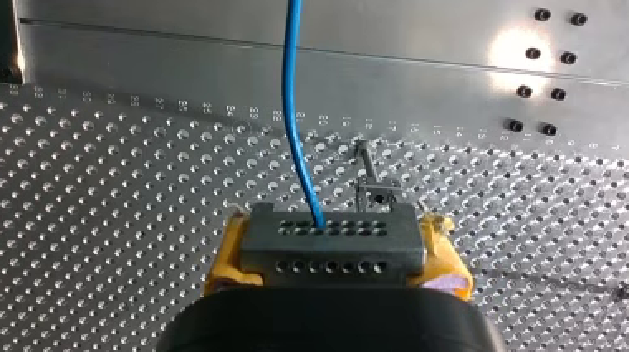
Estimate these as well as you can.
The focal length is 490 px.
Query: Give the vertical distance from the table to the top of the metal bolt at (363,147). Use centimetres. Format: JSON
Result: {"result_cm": 6.2}
